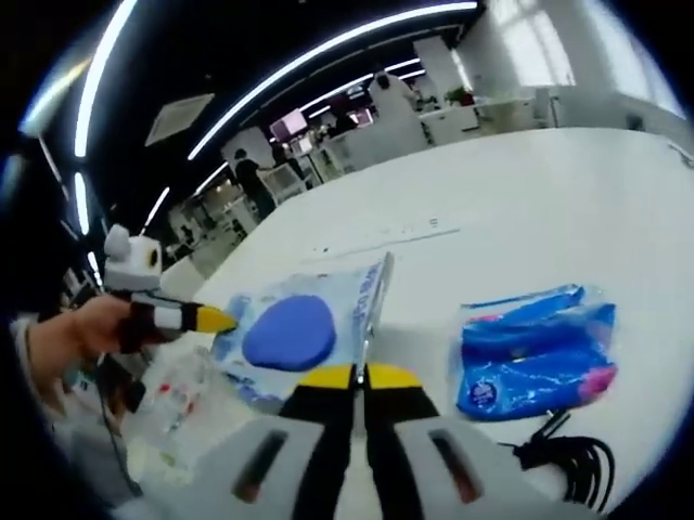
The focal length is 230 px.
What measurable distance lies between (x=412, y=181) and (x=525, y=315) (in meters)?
0.46

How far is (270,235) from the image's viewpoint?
690 mm

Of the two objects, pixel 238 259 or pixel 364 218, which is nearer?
pixel 364 218

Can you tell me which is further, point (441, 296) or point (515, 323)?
point (441, 296)

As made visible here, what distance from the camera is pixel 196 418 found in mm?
203

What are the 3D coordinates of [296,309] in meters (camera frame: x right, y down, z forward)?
(-0.055, 0.041, 0.202)

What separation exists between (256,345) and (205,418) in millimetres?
168

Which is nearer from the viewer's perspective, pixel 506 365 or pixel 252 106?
pixel 506 365

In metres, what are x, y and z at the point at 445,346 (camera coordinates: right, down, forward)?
(0.077, 0.071, 0.178)

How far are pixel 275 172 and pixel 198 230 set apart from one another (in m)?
3.75

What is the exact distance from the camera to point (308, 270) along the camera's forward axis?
0.39m

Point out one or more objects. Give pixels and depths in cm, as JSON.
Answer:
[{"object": "smooth white table", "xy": [542, 206], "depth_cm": 24.9}]

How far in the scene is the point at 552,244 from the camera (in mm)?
194

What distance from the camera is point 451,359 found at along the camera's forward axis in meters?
0.17

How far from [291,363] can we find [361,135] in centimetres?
121.3

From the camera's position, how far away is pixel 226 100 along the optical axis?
273.2cm

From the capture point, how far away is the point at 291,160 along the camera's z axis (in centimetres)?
255.7

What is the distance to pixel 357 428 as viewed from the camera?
5.83 inches
